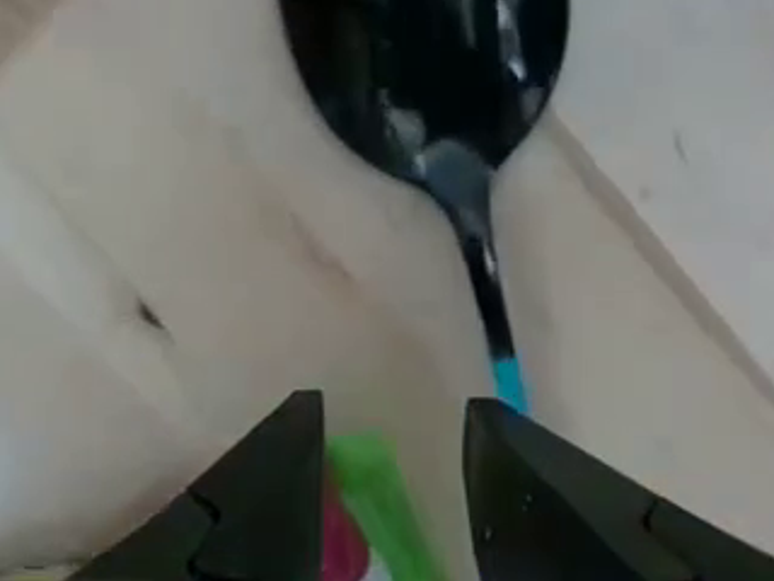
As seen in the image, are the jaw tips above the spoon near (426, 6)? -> No.
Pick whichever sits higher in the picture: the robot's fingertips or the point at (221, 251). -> The point at (221, 251).
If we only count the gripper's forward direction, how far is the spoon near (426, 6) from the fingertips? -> 28 millimeters.
